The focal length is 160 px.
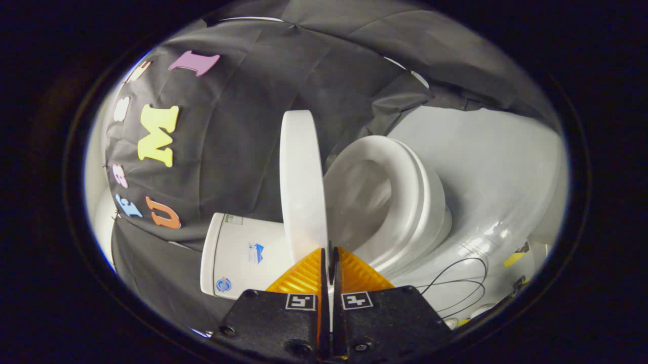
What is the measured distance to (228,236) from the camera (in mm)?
431

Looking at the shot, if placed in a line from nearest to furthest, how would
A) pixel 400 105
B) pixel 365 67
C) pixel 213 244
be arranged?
pixel 213 244 → pixel 365 67 → pixel 400 105

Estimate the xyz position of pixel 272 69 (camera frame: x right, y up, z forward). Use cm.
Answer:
(-29.2, 68.9, 59.6)

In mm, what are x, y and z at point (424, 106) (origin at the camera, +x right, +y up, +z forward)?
(534, 496, 686)

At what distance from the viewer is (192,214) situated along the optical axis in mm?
824

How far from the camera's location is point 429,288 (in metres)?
0.363

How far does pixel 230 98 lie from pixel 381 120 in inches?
35.72

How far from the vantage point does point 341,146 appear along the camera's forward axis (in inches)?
41.72

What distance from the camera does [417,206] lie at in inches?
8.02

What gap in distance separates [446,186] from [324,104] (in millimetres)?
808

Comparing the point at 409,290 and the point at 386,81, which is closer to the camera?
the point at 409,290

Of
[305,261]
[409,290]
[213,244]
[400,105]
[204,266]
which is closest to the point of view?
[409,290]

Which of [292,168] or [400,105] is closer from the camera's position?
[292,168]

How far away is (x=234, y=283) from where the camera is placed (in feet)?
0.981

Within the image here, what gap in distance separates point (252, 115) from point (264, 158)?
0.301 metres

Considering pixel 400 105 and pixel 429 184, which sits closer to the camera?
pixel 429 184

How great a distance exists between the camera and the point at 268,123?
0.795 meters

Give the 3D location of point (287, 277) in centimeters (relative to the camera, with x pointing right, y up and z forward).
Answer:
(-2.8, -7.3, 9.0)

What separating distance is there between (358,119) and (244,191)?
910 mm

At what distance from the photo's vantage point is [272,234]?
52.5 cm

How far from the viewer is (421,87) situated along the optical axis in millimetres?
639

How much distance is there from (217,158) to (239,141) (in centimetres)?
17.0

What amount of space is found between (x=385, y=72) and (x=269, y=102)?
65.8cm
